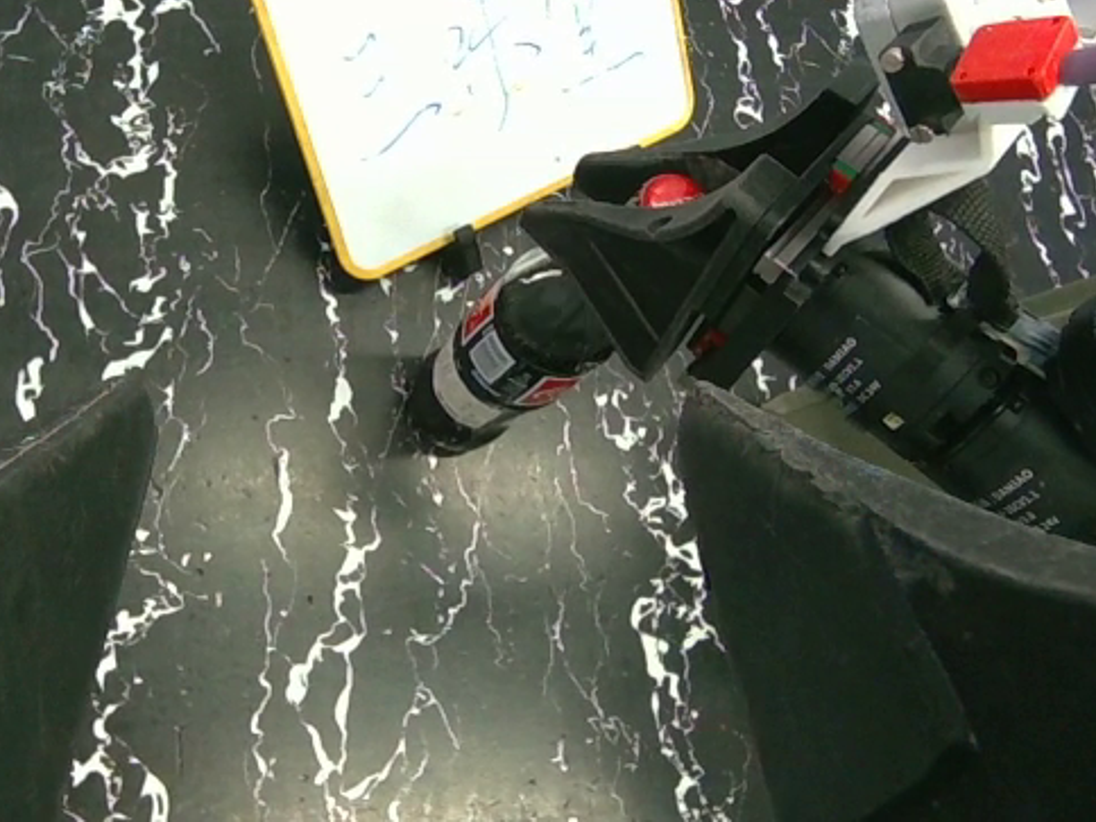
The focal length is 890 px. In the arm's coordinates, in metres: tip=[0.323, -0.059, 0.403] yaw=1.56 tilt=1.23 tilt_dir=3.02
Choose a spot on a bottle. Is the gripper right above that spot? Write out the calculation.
Bottle: at (508, 370)
Spot straight below the gripper: (227, 540)
Gap right in the image ≈ 0.105 m
Gap up in the image ≈ 0.067 m
Image right, in the arm's axes = (cos(yaw), sin(yaw)) = (cos(1.56), sin(1.56)) = (0.011, 1.000)
Image up, in the arm's axes = (-sin(yaw), cos(yaw)) = (-1.000, 0.011)
Move = gap right × image right + gap up × image up = 0.105 × (0.011, 1.000) + 0.067 × (-1.000, 0.011) = (-0.066, 0.106) m
Goal = tip + move = (0.323, -0.059) + (-0.066, 0.106) = (0.257, 0.047) m
Length of the move = √((-0.066)² + 0.106²) = 0.125 m
Lined up (within 0.02 m)? 0.125 ≥ 0.02, so no
